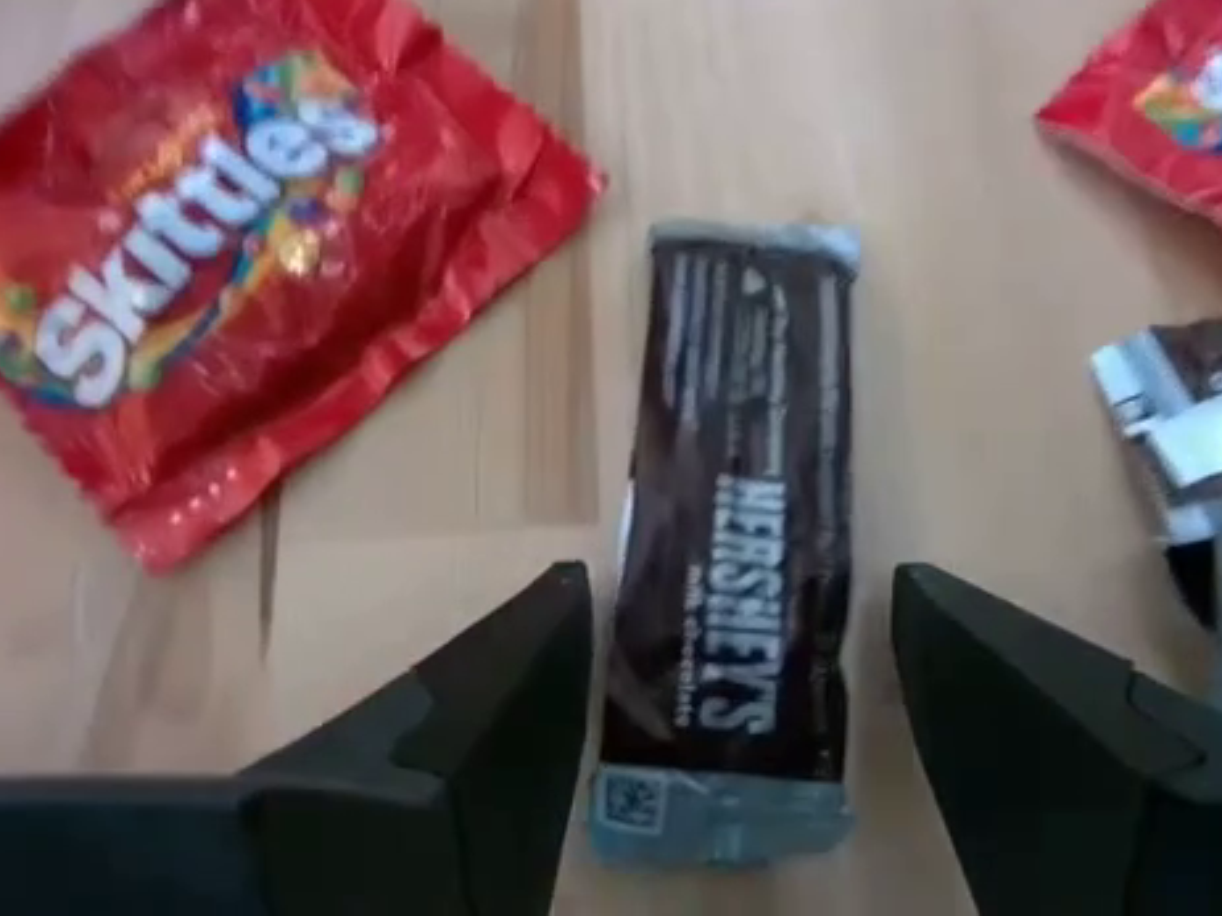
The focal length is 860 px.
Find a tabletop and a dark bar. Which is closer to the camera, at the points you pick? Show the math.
Tabletop: at (925, 125), depth ≈ 14.0 cm
Dark bar: at (737, 574), depth ≈ 10.4 cm
Comparison: 10.4 < 14.0
Closer to the camera: dark bar
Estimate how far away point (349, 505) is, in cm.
11.6
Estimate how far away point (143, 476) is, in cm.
11.2
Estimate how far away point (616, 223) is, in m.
0.132
